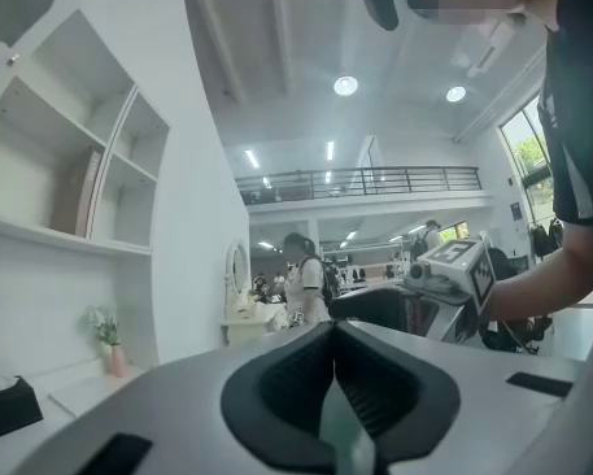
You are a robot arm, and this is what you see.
the point at (408, 340) range from camera (feet): 0.2
the point at (422, 108) camera range (feet): 14.7
distance from camera to the point at (245, 74) (feet): 13.9
direct distance the point at (358, 183)–the point at (408, 340) (feet): 19.7
